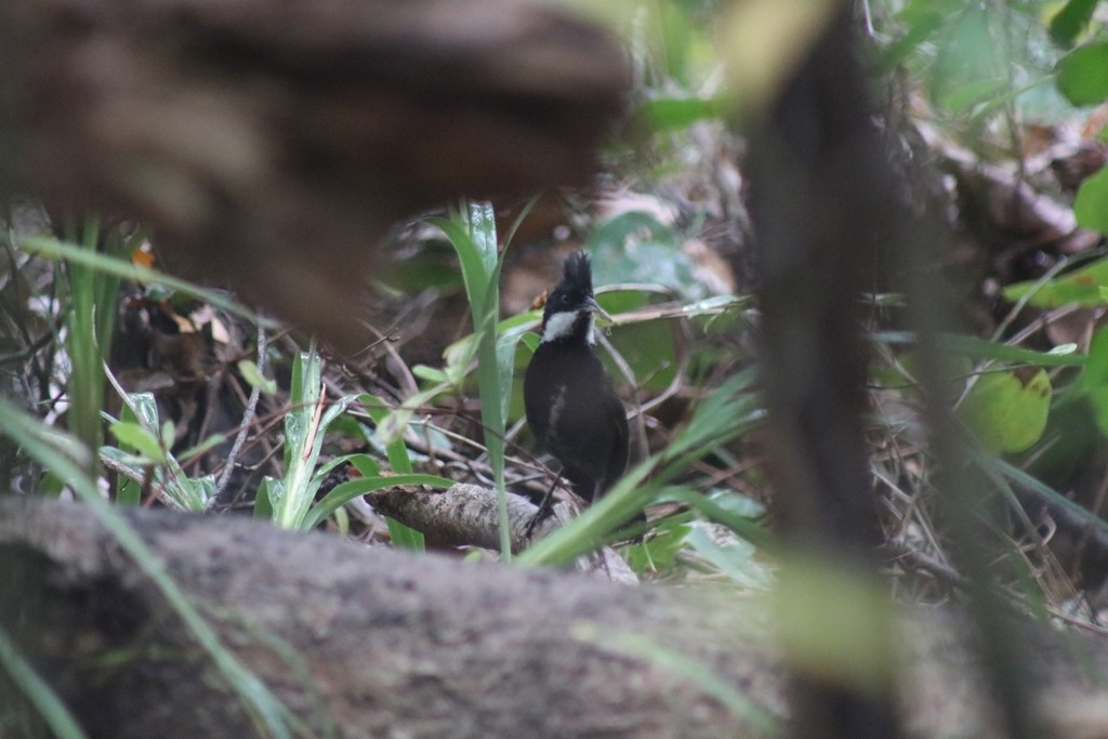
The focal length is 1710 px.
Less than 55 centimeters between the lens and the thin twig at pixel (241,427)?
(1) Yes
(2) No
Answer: 2
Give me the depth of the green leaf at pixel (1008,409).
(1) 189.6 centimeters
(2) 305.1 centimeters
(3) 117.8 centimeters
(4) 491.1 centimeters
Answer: 3
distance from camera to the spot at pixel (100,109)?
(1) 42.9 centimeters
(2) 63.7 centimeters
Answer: 2
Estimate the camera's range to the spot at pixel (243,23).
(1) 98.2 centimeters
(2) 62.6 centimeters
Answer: 2
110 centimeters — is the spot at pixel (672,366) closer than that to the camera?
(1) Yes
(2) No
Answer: 2
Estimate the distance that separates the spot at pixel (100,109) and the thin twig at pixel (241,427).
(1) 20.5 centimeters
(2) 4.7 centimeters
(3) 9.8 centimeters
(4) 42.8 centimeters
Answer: 4
